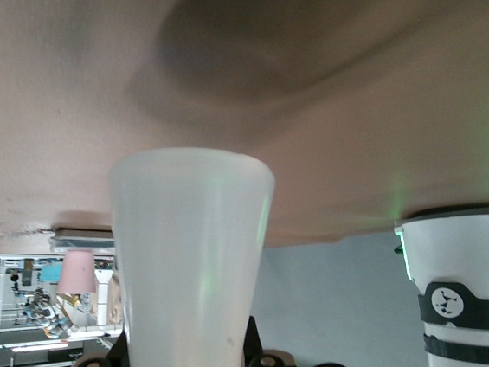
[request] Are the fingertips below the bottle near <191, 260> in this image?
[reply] yes
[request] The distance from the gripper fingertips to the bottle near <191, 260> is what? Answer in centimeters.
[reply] 6.3
